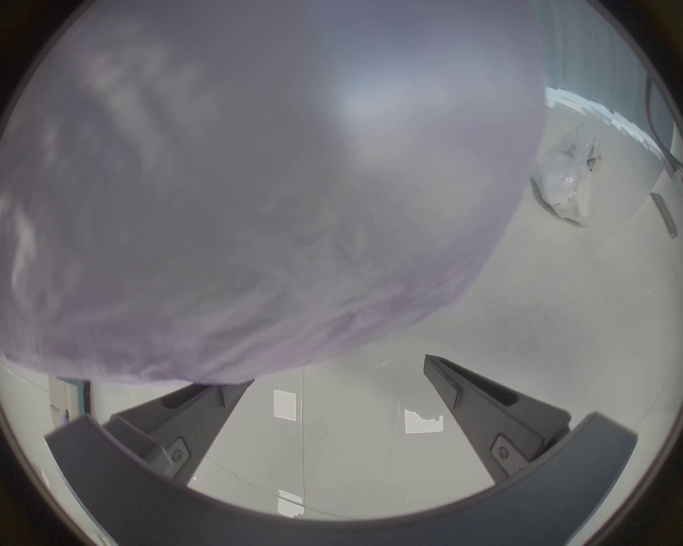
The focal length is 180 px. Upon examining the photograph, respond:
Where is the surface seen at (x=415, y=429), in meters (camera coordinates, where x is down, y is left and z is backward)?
(0.168, -0.081, -0.151)

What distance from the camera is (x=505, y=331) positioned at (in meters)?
0.153

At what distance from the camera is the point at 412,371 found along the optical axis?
0.593 feet

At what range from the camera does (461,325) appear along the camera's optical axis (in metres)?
0.175

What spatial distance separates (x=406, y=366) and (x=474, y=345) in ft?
0.252

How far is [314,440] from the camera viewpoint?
0.172m

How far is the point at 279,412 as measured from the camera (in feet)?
0.646

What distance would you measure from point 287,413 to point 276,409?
0.056 ft

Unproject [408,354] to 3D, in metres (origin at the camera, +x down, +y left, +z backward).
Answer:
(0.092, -0.077, -0.191)

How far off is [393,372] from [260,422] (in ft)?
0.616

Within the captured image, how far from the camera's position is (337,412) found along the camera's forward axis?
186 millimetres

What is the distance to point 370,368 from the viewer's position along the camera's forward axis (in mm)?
201

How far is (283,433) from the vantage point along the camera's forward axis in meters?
0.182

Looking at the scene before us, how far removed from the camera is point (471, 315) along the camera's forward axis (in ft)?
0.576

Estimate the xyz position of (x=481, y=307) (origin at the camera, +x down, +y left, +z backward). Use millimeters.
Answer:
(38, -158, -173)
